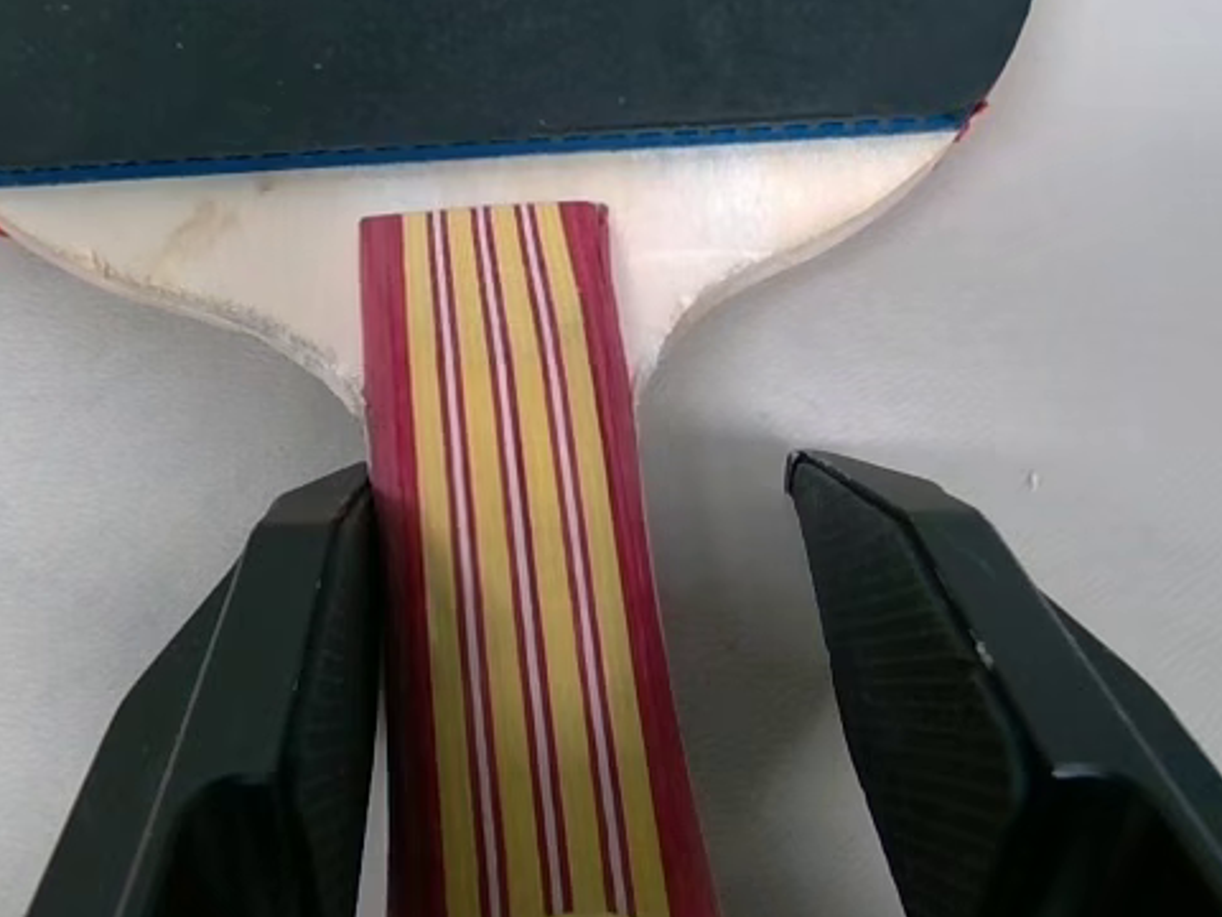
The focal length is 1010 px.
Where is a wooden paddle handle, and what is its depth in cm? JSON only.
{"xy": [543, 798], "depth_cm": 7.6}
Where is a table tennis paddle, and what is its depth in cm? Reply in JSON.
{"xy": [436, 92], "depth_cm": 11.0}
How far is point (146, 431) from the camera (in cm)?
11.7
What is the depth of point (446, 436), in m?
0.090
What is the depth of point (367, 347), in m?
0.097
